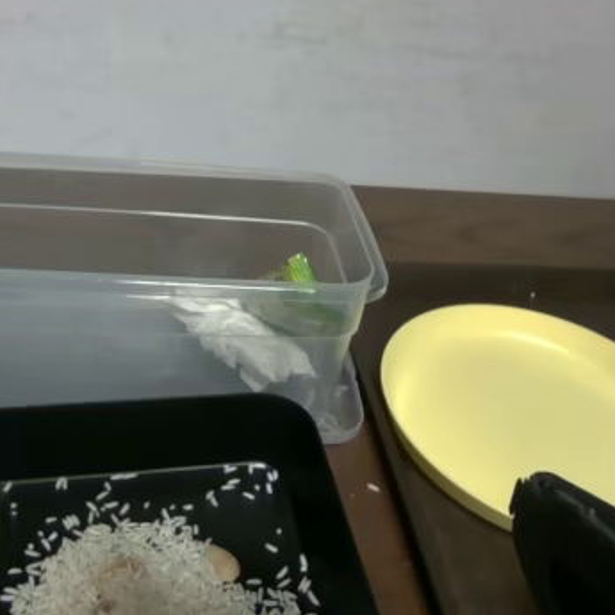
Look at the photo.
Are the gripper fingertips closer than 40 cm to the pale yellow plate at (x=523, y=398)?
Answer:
yes
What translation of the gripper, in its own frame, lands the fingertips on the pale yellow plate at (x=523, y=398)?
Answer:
right by 16.1 cm; down by 13.5 cm; forward by 21.9 cm
